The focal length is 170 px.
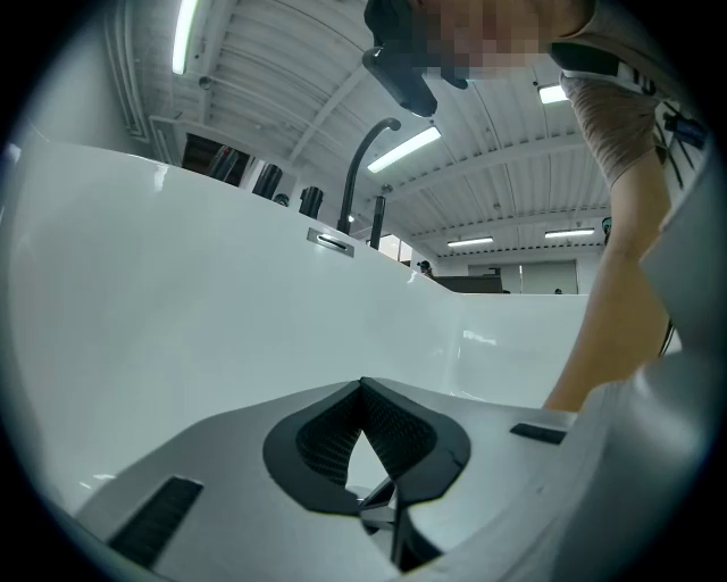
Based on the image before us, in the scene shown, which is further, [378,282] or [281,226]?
[378,282]

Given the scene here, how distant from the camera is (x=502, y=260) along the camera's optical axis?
14.435 feet

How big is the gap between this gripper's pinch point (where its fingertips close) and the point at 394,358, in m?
0.379

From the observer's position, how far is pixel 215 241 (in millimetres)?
202

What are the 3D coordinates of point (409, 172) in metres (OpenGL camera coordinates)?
(0.799, 2.085, -2.576)

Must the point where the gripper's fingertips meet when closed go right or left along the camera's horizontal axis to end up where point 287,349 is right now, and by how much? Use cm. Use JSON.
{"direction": "left", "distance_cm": 13.9}

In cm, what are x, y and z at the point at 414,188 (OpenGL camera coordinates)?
(90.7, 186.6, -274.0)

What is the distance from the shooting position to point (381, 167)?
2208 millimetres

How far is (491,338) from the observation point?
0.625m

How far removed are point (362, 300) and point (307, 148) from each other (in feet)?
10.566

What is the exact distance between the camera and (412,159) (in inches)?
90.26

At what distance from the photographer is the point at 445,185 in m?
2.694

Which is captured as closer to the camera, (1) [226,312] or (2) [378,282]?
(1) [226,312]

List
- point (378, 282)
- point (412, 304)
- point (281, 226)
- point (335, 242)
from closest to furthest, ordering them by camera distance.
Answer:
point (281, 226)
point (335, 242)
point (378, 282)
point (412, 304)

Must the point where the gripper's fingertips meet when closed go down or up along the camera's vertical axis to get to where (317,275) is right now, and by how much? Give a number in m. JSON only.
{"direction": "up", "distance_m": 0.083}

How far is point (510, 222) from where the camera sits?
9.726ft

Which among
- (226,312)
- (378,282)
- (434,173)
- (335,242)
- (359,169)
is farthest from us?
(359,169)

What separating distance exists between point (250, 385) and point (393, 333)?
13.79 inches

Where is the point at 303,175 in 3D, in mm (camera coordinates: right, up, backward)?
(-1076, 2092, -2643)

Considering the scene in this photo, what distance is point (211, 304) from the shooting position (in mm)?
201

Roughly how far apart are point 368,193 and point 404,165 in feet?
3.588

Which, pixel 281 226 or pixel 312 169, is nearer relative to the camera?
pixel 281 226

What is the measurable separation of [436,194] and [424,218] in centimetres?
93.8

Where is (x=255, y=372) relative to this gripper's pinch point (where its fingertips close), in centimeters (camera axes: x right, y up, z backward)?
(-18.4, -7.8, -12.5)

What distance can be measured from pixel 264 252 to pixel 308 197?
16.4 centimetres

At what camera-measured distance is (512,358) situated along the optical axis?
544mm

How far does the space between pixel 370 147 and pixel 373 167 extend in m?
0.383
